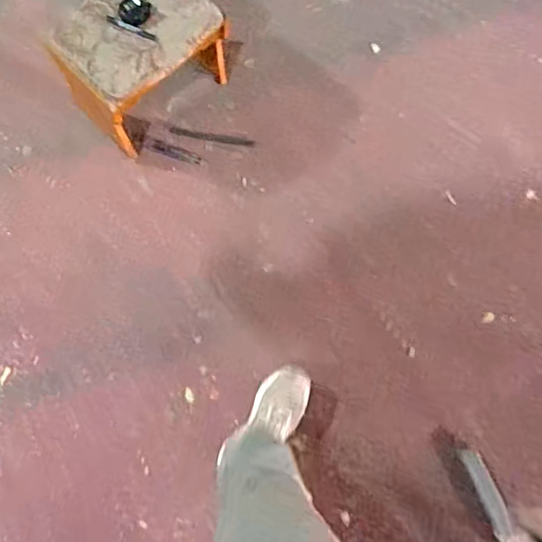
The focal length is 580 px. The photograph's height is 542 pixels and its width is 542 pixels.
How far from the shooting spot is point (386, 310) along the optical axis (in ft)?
5.374

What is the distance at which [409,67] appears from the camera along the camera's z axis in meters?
1.829

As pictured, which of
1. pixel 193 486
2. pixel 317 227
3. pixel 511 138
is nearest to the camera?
pixel 193 486

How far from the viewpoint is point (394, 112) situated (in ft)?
5.905

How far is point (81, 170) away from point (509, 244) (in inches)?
48.26

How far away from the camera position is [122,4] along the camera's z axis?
1.280 meters

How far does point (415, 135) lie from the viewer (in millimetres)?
1783

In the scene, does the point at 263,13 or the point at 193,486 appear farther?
the point at 263,13

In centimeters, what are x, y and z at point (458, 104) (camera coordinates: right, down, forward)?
(57.8, -52.2, 182.0)

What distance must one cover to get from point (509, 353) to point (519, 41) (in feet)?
3.292

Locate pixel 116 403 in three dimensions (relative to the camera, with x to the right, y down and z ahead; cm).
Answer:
(-39.4, 31.9, 153.6)

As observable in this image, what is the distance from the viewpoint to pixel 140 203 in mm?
1616

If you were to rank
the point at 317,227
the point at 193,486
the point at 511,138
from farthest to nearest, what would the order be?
the point at 511,138 → the point at 317,227 → the point at 193,486

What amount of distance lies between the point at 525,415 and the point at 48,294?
119.4 centimetres

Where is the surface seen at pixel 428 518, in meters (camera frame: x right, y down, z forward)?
(0.343, 0.535, 1.539)

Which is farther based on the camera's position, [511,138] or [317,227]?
[511,138]

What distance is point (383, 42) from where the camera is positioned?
183.1cm

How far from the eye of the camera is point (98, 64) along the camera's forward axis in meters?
1.283

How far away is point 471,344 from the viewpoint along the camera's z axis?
157.6cm

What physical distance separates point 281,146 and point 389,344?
2.006ft

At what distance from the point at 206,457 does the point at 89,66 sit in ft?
3.153

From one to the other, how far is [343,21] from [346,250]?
2.512 ft

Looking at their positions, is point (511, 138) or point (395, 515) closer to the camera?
point (395, 515)
